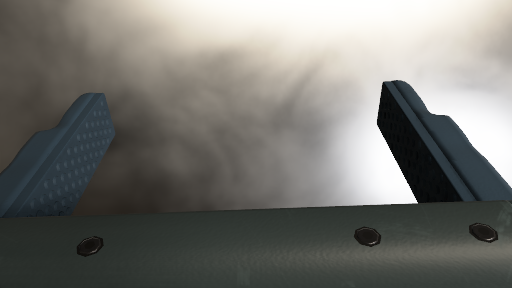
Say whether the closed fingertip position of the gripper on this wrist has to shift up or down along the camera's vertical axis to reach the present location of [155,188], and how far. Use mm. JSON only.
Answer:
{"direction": "down", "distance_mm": 37}

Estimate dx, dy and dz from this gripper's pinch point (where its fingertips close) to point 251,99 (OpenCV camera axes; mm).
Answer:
(3, -8, 37)

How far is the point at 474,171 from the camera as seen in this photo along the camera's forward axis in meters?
0.10

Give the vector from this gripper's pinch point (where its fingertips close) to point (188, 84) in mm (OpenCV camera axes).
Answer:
(-28, -14, 29)

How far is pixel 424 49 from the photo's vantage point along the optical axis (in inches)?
8.48

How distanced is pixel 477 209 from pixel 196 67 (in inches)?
5.68

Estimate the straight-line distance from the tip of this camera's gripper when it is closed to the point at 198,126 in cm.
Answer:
4.2

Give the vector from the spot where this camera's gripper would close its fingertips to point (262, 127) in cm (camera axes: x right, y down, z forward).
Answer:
(0.8, 0.6, 4.2)

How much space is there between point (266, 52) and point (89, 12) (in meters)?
0.08

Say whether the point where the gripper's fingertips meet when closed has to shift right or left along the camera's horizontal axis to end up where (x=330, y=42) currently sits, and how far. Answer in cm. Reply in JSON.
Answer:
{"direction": "right", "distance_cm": 4.3}

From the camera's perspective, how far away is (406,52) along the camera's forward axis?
0.700 feet

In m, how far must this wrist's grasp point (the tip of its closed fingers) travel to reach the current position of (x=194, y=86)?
0.04

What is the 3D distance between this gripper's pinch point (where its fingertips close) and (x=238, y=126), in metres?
0.04

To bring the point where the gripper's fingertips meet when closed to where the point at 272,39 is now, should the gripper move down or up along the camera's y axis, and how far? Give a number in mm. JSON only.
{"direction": "up", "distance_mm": 37}

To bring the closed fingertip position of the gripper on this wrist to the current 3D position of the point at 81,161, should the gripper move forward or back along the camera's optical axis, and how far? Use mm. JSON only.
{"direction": "back", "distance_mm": 29}

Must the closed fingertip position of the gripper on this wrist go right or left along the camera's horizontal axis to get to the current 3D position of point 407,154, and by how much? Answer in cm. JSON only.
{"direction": "right", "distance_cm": 5.6}

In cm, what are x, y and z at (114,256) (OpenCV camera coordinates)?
(-2.5, 2.0, 7.0)

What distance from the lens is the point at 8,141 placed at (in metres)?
0.18

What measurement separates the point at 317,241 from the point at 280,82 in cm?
14.0

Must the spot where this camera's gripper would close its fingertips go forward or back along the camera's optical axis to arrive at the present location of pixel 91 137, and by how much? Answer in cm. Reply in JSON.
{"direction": "back", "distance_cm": 2.0}
